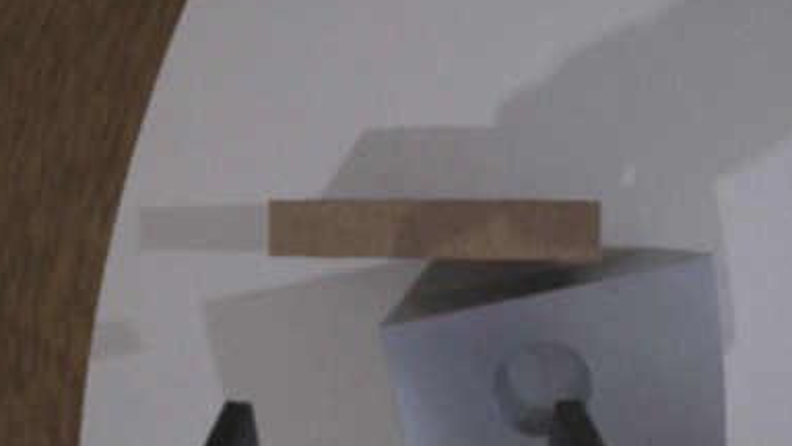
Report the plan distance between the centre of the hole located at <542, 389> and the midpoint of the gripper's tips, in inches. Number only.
1.5

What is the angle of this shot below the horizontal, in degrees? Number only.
82

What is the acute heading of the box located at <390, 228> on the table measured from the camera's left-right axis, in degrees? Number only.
0

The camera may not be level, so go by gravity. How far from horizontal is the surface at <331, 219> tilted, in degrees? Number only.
0

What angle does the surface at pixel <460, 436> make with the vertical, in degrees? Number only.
90

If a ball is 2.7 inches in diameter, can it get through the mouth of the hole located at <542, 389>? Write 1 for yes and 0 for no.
0

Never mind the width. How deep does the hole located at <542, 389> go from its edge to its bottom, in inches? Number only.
0.4

